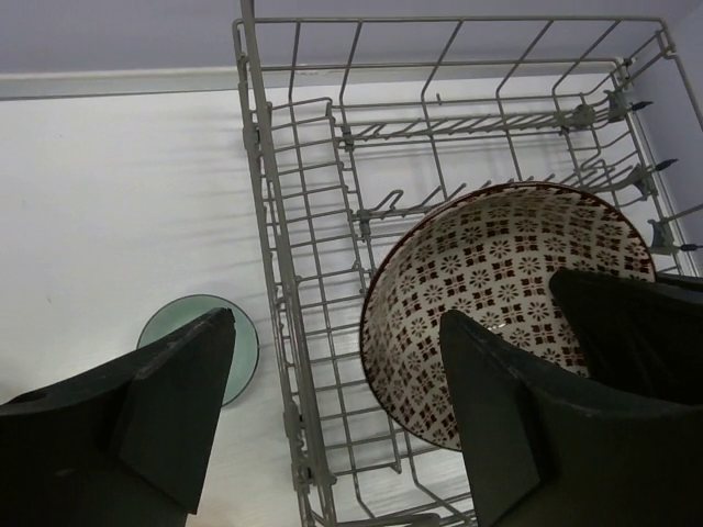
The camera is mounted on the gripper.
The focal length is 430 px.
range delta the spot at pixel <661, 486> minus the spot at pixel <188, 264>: -43 centimetres
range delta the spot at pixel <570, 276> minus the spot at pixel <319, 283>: -30 centimetres
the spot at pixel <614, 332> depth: 17 centimetres
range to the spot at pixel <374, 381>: 18 centimetres
